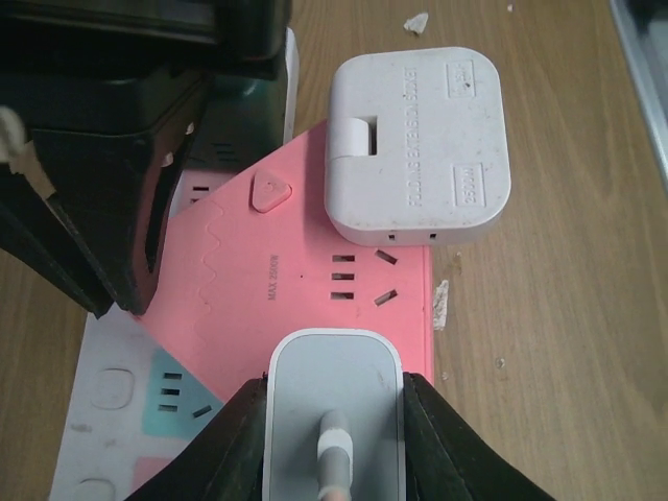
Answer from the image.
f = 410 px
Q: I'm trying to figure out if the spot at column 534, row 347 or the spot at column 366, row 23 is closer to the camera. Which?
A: the spot at column 534, row 347
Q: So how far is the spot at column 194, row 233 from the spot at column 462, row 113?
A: 101 mm
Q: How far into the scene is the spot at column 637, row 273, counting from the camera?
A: 210 mm
